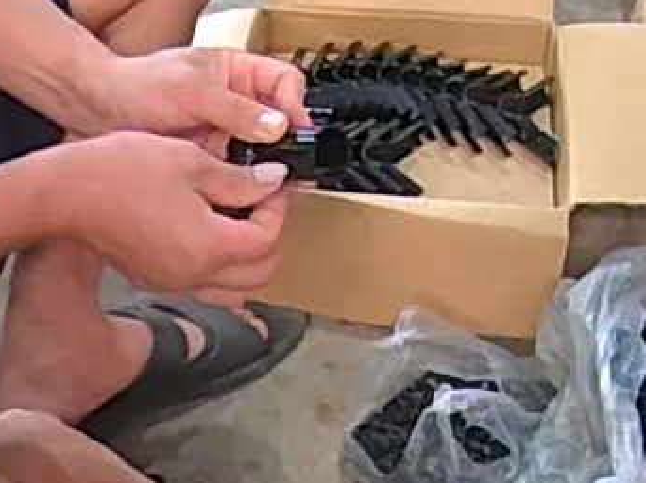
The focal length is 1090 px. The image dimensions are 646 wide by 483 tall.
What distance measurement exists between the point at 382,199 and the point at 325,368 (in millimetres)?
164

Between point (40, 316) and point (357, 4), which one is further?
point (357, 4)

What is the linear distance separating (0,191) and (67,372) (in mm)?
327

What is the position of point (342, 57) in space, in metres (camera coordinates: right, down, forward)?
(0.020, -0.189, 1.111)

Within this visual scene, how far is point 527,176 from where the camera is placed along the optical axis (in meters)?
1.036

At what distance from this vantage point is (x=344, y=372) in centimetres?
98.8

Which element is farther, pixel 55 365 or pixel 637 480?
pixel 55 365

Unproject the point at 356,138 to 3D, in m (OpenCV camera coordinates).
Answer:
(0.032, -0.099, 1.043)

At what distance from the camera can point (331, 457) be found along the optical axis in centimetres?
92.9

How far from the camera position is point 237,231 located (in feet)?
2.011

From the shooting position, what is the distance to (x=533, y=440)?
860 mm

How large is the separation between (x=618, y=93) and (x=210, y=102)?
1.597 ft

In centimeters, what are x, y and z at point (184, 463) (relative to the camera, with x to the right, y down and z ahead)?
(-11.6, 18.6, 92.2)

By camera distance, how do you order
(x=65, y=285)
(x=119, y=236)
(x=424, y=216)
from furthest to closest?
(x=424, y=216)
(x=65, y=285)
(x=119, y=236)

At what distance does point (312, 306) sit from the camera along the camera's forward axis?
3.305 feet

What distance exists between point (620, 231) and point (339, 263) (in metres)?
0.307

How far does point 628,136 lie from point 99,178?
21.38 inches

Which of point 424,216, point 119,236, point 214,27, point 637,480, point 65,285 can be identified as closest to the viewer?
point 119,236

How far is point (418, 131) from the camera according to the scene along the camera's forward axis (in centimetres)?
105.6

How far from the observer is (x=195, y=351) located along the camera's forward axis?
931 mm

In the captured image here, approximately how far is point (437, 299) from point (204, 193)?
39.3cm

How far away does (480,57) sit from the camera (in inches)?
43.52
